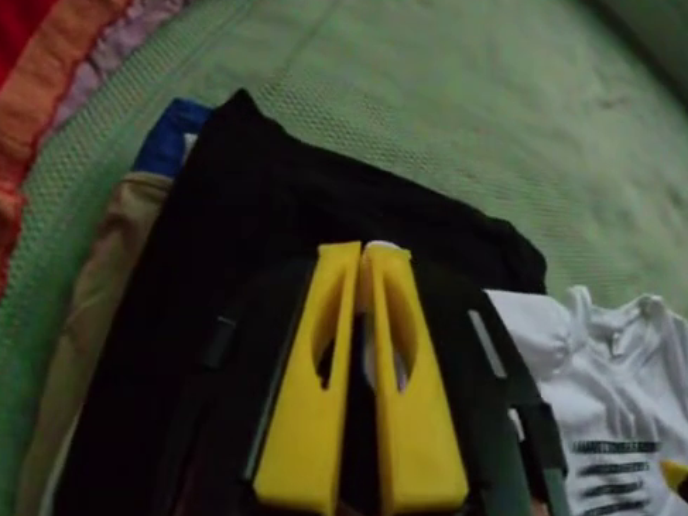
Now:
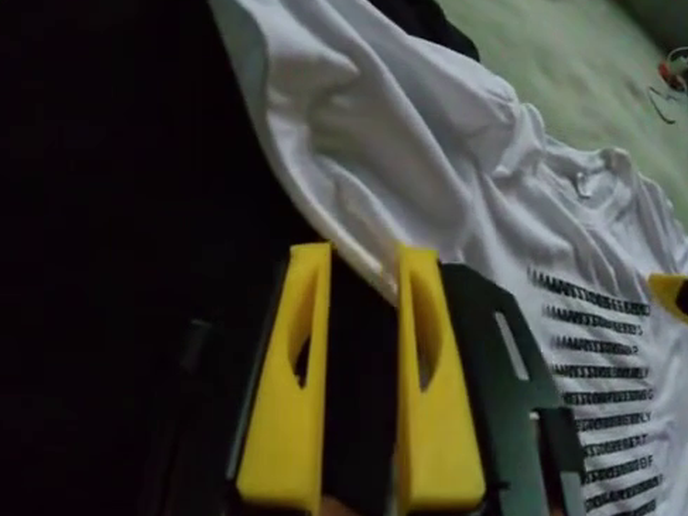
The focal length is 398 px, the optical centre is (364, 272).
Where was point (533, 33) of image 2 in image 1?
[590, 168]
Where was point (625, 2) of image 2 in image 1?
[672, 84]
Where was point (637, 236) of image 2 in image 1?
[660, 375]
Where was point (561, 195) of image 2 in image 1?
[597, 363]
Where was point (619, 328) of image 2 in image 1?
[630, 469]
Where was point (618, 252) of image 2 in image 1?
[639, 400]
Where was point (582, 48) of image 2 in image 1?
[632, 168]
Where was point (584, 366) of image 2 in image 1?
[595, 508]
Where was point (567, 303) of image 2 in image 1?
[593, 459]
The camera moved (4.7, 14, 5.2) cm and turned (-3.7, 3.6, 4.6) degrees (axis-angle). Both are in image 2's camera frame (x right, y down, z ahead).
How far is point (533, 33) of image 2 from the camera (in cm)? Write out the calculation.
Match in image 1: (590, 168)
Lens distortion: too large to triangulate
Depth by eye ≈ 51.9 cm
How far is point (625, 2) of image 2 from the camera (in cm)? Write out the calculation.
Match in image 1: (672, 84)
Lens distortion: too large to triangulate
Depth by eye ≈ 107.8 cm
